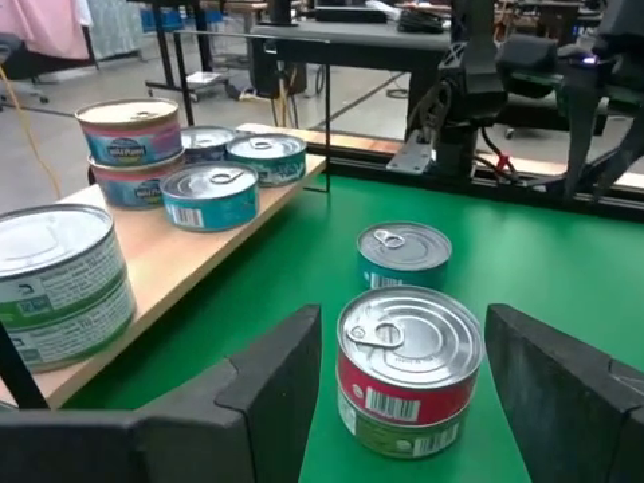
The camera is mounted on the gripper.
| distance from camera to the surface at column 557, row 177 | 1.7 ft |
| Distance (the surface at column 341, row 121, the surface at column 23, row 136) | 7.7 ft |
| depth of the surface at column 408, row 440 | 0.8 ft |
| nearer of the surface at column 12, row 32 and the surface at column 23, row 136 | the surface at column 23, row 136 |
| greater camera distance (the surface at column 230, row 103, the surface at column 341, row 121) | the surface at column 230, row 103 |
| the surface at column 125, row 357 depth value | 1.1 ft |
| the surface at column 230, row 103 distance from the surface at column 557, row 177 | 13.3 ft |
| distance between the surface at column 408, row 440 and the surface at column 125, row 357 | 0.7 ft |
